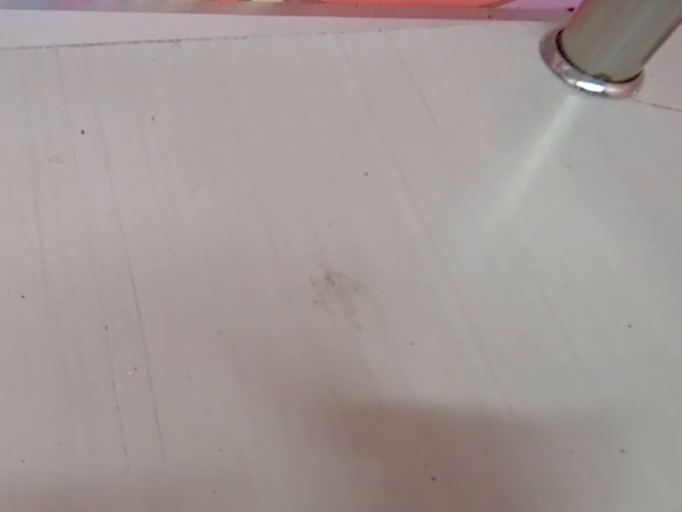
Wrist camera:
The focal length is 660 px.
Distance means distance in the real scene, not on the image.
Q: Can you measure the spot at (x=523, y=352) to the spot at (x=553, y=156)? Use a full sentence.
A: The Euclidean distance from the spot at (x=523, y=352) to the spot at (x=553, y=156) measures 69 mm.
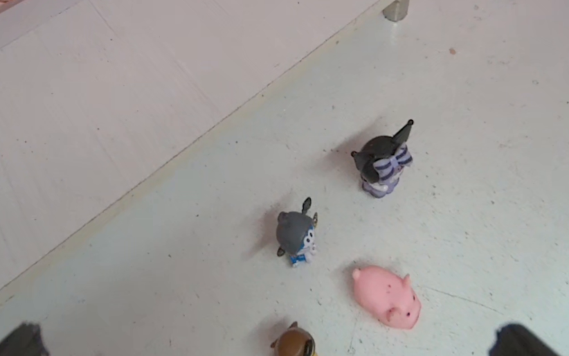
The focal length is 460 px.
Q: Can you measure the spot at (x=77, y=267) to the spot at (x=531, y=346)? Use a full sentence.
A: The Euclidean distance from the spot at (x=77, y=267) to the spot at (x=531, y=346) measures 361 mm.
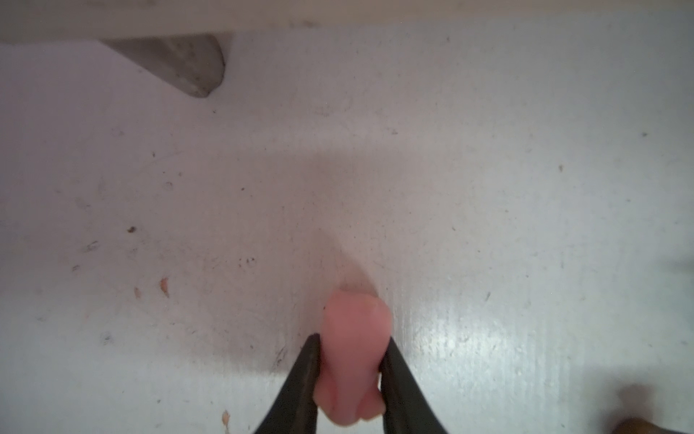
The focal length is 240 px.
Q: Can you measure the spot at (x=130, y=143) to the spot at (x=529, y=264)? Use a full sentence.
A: The Euclidean distance from the spot at (x=130, y=143) to the spot at (x=529, y=264) measures 173 mm.
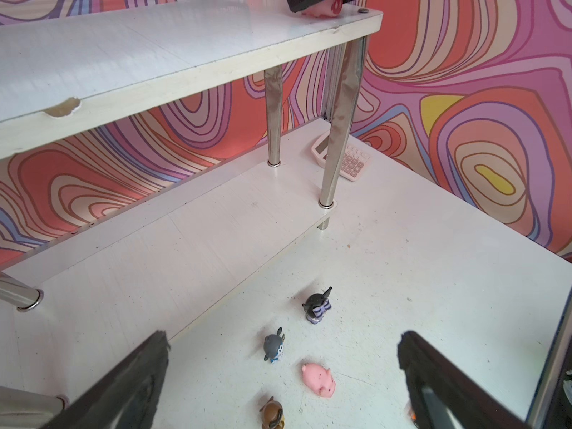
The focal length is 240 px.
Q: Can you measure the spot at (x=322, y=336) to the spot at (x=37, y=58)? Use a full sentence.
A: The Euclidean distance from the spot at (x=322, y=336) to the spot at (x=37, y=58) measures 426 mm.
